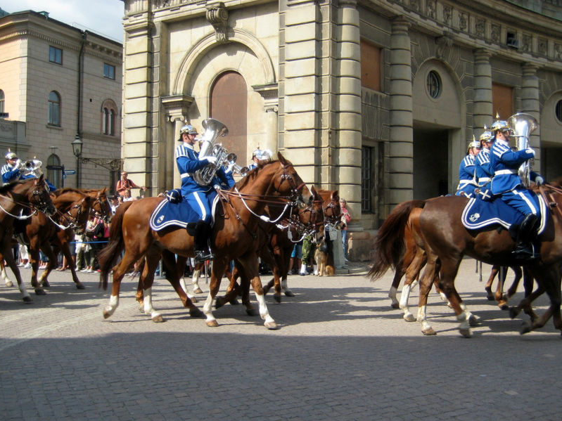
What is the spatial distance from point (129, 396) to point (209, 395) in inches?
29.0

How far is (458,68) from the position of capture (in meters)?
23.2

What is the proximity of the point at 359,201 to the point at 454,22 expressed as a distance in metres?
9.06

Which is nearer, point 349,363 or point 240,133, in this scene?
point 349,363

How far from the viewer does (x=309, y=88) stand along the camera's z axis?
17.9 m

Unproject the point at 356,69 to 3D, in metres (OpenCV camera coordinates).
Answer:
(2.34, -4.37, 18.27)

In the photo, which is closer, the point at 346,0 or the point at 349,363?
the point at 349,363

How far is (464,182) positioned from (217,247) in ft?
15.4

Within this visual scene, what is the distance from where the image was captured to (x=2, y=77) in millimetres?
38207

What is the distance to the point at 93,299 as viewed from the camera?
12.0 m

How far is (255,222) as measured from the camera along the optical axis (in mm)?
9285

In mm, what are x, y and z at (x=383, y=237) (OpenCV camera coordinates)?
(1744, 466, 9970)

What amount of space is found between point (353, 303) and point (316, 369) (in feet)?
16.6

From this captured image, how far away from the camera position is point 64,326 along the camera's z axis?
29.3ft

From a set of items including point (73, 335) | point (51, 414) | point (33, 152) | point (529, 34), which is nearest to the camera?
point (51, 414)

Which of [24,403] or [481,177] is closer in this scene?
[24,403]

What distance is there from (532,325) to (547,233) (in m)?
1.27

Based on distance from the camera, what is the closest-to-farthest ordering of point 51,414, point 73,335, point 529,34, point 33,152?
1. point 51,414
2. point 73,335
3. point 529,34
4. point 33,152

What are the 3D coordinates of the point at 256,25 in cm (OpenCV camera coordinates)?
(-81, -613, 1954)

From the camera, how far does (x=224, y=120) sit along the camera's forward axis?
2067 cm

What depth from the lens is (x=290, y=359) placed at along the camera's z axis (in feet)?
22.4

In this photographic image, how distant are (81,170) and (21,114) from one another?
17.7ft

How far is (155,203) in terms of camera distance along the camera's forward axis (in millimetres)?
9580
